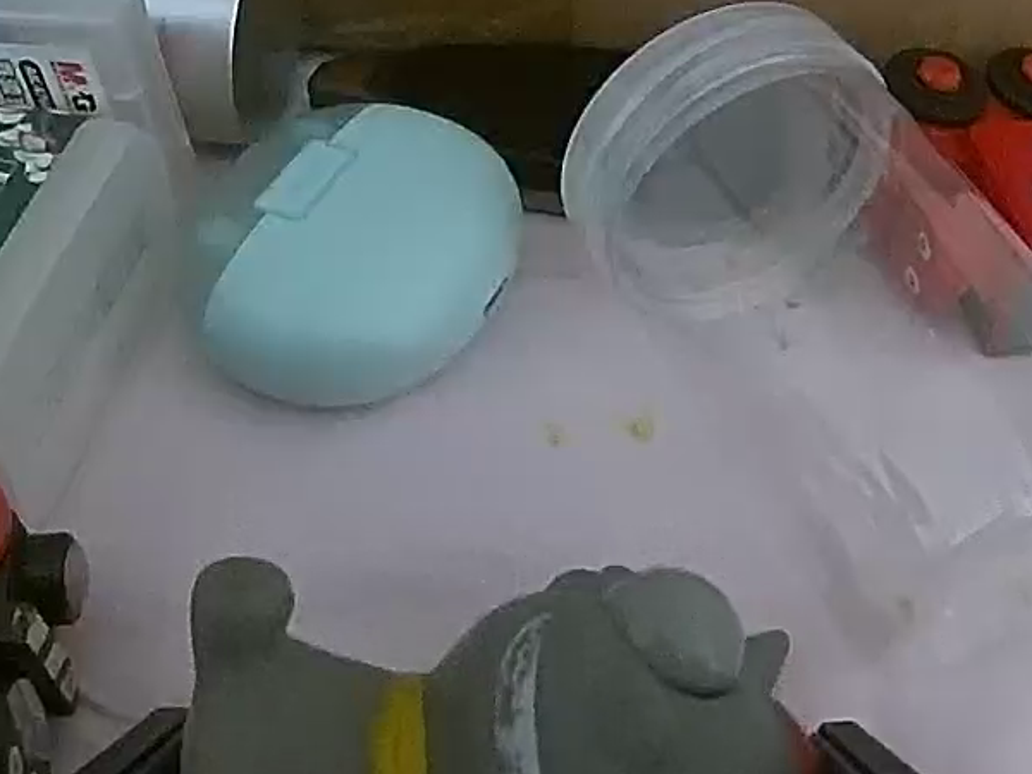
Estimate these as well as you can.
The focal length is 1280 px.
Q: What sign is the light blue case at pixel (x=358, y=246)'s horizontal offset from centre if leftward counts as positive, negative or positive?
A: positive
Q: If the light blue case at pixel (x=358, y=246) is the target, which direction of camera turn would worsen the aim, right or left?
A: right
